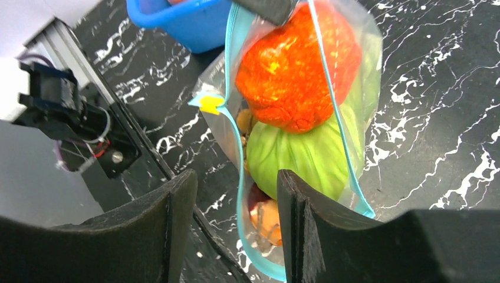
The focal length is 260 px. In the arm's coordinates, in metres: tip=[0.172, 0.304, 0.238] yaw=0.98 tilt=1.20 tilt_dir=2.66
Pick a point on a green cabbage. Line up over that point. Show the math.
Green cabbage: pixel (308, 152)
Spot straight below the gripper: (285, 201)
Offset right in the image ≈ 0.041 m
Offset up in the image ≈ 0.016 m
Image right, in the arm's axes = (cos(yaw), sin(yaw)) = (cos(0.98), sin(0.98)) = (0.557, 0.830)
Image up, in the arm's axes = (-sin(yaw), cos(yaw)) = (-0.830, 0.557)
Move = offset right × image right + offset up × image up = 0.041 × (0.557, 0.830) + 0.016 × (-0.830, 0.557) = (0.010, 0.043) m
Goal = tip + move = (0.172, 0.304) + (0.010, 0.043) = (0.182, 0.347) m
Length of the move = √(0.010² + 0.043²) = 0.044 m
Lined up already (within 0.02 m)? 0.044 ≥ 0.02, so no
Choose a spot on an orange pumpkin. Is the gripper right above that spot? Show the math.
Orange pumpkin: pixel (282, 85)
Spot straight below the gripper: (285, 201)
Offset right in the image ≈ 0.031 m
Offset up in the image ≈ 0.044 m
Image right, in the arm's axes = (cos(yaw), sin(yaw)) = (cos(0.98), sin(0.98)) = (0.557, 0.830)
Image up, in the arm's axes = (-sin(yaw), cos(yaw)) = (-0.830, 0.557)
Move = offset right × image right + offset up × image up = 0.031 × (0.557, 0.830) + 0.044 × (-0.830, 0.557) = (-0.019, 0.050) m
Goal = tip + move = (0.172, 0.304) + (-0.019, 0.050) = (0.153, 0.354) m
Length of the move = √((-0.019)² + 0.050²) = 0.053 m
Lined up (within 0.02 m)? 0.053 ≥ 0.02, so no
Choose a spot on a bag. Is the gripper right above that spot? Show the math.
Bag: pixel (296, 100)
Spot straight below the gripper: (285, 201)
Offset right in the image ≈ 0.038 m
Offset up in the image ≈ 0.037 m
Image right, in the arm's axes = (cos(yaw), sin(yaw)) = (cos(0.98), sin(0.98)) = (0.557, 0.830)
Image up, in the arm's axes = (-sin(yaw), cos(yaw)) = (-0.830, 0.557)
Move = offset right × image right + offset up × image up = 0.038 × (0.557, 0.830) + 0.037 × (-0.830, 0.557) = (-0.010, 0.052) m
Goal = tip + move = (0.172, 0.304) + (-0.010, 0.052) = (0.162, 0.356) m
Length of the move = √((-0.010)² + 0.052²) = 0.053 m
Lined up (within 0.02 m)? 0.053 ≥ 0.02, so no
